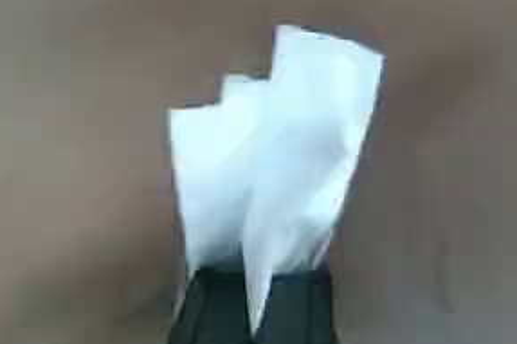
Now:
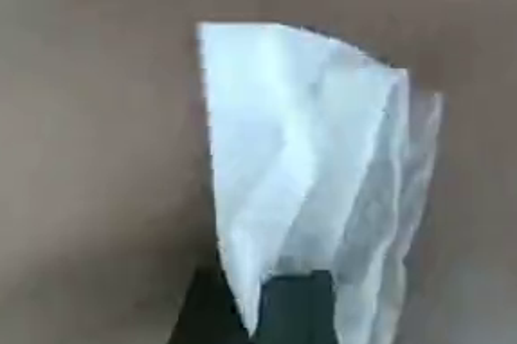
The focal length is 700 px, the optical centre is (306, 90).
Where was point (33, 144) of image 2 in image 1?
out of view
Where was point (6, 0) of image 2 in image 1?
out of view
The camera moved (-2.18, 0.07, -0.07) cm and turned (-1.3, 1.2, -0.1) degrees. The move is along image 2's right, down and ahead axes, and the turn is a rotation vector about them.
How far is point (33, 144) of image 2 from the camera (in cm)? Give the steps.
In image 1: out of view, so can't triangulate
Depth ≈ 15.7 cm
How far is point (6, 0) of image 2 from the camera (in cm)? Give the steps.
In image 1: out of view, so can't triangulate
Depth ≈ 14.5 cm
